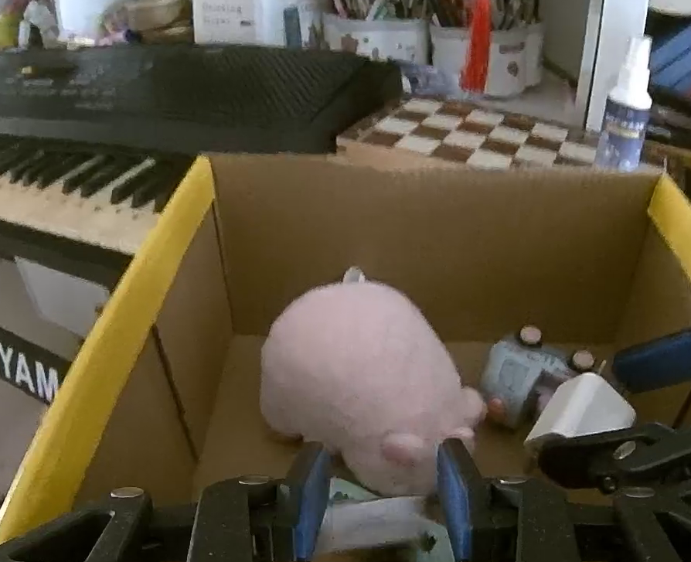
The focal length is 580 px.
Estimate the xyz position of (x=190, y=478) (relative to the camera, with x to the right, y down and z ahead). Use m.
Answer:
(-0.073, 0.090, 0.250)

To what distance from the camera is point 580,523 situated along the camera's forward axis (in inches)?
3.31

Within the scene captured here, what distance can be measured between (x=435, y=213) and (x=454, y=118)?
0.255 meters

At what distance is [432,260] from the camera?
0.959 feet

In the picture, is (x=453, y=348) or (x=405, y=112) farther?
(x=405, y=112)

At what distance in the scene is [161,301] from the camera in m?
0.215

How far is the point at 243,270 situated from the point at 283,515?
0.219 metres

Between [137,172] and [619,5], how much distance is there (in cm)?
45.1

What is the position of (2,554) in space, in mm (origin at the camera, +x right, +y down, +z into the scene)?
(-51, 39, 67)

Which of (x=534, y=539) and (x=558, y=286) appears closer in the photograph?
(x=534, y=539)

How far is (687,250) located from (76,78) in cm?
70.8

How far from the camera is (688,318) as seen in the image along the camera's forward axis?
222 mm

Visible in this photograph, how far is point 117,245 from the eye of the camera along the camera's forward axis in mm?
413

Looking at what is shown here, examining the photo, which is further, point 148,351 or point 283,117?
point 283,117

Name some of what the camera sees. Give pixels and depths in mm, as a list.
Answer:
- small white card box (369, 521): 132 mm
- black keyboard (137, 107): 558 mm
- cardboard box (423, 216): 281 mm
- grey toy car (516, 378): 257 mm
- chessboard (478, 138): 463 mm
- spray bottle (628, 107): 353 mm

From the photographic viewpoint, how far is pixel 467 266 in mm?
292

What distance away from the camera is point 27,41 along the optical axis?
89.3cm

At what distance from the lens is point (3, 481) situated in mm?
992
